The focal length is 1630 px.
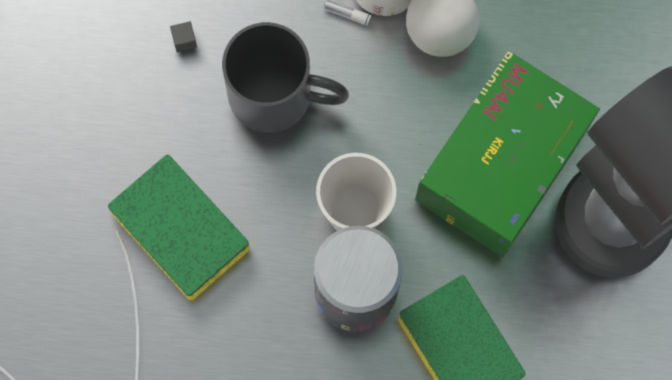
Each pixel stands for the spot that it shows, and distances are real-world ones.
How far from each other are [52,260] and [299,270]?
22.2 cm

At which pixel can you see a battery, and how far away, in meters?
(347, 12), 1.517 meters

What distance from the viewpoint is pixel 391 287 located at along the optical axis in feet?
4.446

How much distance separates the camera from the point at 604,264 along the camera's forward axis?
4.718 ft

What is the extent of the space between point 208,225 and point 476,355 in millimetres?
263

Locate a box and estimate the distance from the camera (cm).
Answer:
(505, 153), 142.5 cm

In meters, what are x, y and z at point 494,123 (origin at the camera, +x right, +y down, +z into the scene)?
(0.139, -0.059, 1.432)

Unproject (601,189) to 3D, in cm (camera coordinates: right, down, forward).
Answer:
(21.3, 0.0, 130.9)

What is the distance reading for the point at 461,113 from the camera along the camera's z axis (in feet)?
4.940

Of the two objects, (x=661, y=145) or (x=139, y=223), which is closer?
(x=661, y=145)

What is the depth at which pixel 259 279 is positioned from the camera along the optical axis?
146.8 cm

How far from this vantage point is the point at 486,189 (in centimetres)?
141.8

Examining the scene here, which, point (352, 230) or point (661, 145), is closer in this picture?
point (661, 145)

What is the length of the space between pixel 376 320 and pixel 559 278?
6.93 inches

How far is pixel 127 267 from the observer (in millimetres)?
1467

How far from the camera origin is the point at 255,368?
1449 mm

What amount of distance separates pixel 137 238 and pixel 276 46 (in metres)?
0.216

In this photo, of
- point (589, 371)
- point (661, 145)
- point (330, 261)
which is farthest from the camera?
point (589, 371)

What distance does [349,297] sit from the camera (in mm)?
1353
